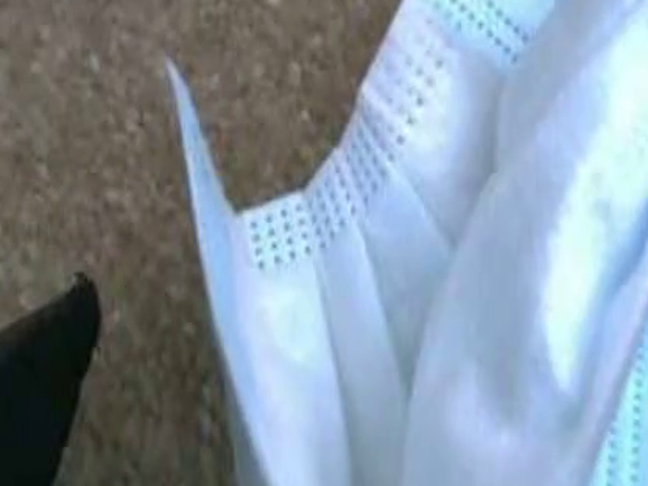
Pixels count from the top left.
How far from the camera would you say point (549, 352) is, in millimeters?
about 100 mm
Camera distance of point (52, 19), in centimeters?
about 15.0 cm
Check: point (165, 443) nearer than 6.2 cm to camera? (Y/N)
N
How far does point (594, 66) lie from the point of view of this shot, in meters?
about 0.105 m
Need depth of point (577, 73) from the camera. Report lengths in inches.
about 4.2 in
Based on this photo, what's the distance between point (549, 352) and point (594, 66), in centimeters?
about 3.1 cm
